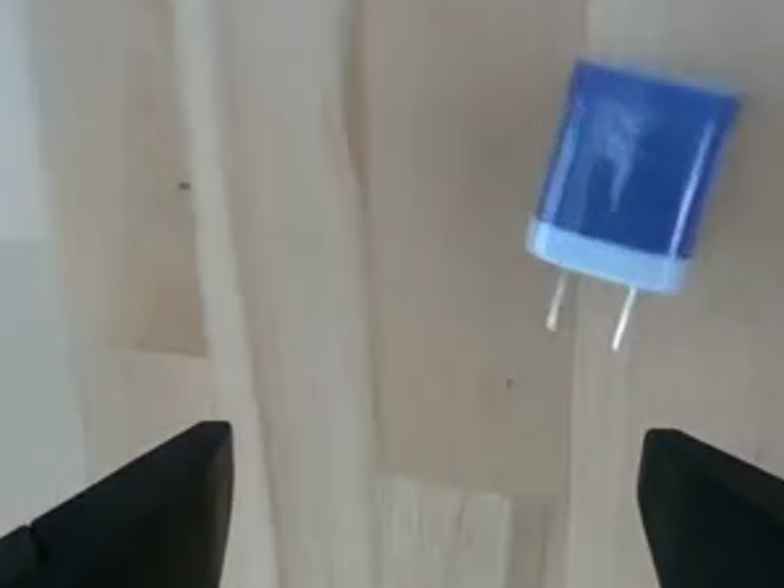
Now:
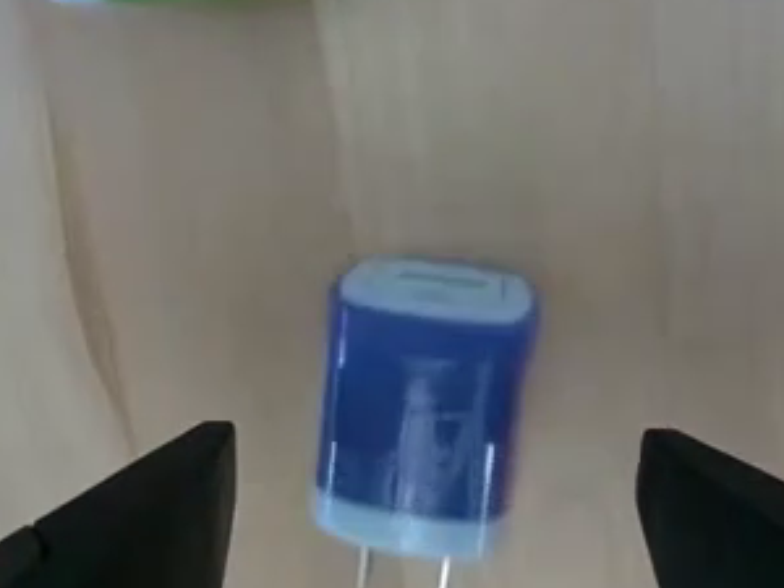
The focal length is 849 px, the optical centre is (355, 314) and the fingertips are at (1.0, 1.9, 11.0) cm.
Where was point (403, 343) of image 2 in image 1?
[628, 100]
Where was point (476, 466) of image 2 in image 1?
[673, 206]
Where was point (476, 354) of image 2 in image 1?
[689, 114]
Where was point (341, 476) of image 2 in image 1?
[557, 208]
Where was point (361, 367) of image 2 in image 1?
[590, 117]
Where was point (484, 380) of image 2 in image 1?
[691, 136]
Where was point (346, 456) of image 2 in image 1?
[564, 191]
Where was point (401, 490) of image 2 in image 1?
[605, 221]
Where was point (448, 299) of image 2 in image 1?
[671, 74]
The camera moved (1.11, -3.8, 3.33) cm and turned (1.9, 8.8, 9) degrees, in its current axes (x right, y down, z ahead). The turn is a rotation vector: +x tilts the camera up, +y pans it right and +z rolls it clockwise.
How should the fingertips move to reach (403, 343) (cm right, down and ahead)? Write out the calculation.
In image 1: (628, 100)
Lens distortion: small
Without the rotation = (628, 100) rotated by (-1.9, -8.8, -9) degrees = (456, 108)
Shift in y = 108 - 343 = -235 px
Pixels from centre = 108 - 314 = -206 px
Depth = (focal length * move down - pixels from centre * move ahead) / shift = (849 * (-3.8) - (-206) * 3.33) / (-235) = (-3226.2 - (-685.98)) / (-235) = -2540.22 / (-235) = 10.8 cm
Right of the camera = (x - centre x) * depth / focal length = (403 - 355) * 10.8 / 849 = 0.6 cm
Down from the camera = (y - centre y) * depth / focal length = (343 - 314) * 10.8 / 849 = 0.4 cm
From the fingertips = (right, down, depth) - fingertips = (0.6, 0.4, 10.8) - (1.0, 1.9, 11.0) = (-0.4, -1.5, -0.2) cm
Is that point where the fingertips would close? maybe
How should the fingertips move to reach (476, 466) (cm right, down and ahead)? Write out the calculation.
In image 1: (673, 206)
Lens distortion: small
Without the rotation = (673, 206) rotated by (-1.9, -8.8, -9) degrees = (513, 202)
Shift in y = 202 - 466 = -264 px
Pixels from centre = 202 - 314 = -112 px
Depth = (focal length * move down - pixels from centre * move ahead) / shift = (849 * (-3.8) - (-112) * 3.33) / (-264) = (-3226.2 - (-372.96)) / (-264) = -2853.24 / (-264) = 10.8 cm
Right of the camera = (x - centre x) * depth / focal length = (476 - 355) * 10.8 / 849 = 1.5 cm
Down from the camera = (y - centre y) * depth / focal length = (466 - 314) * 10.8 / 849 = 1.9 cm
From the fingertips = (right, down, depth) - fingertips = (1.5, 1.9, 10.8) - (1.0, 1.9, 11.0) = (0.5, 0.0, -0.2) cm
Is that point where the fingertips would close? yes
